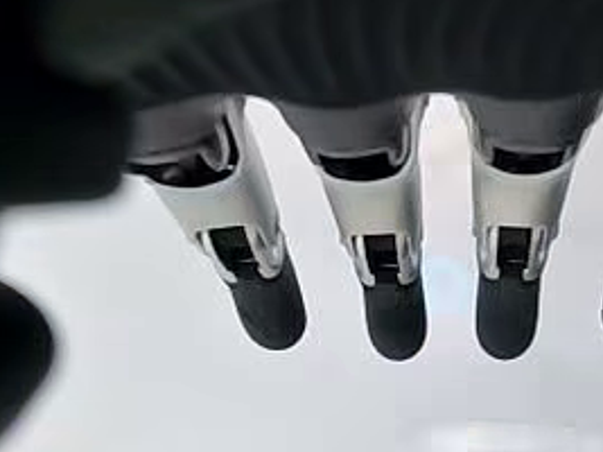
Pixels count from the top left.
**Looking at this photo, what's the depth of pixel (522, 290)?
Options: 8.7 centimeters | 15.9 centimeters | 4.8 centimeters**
15.9 centimeters

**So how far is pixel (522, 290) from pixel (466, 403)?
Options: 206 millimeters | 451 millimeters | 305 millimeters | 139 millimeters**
451 millimeters

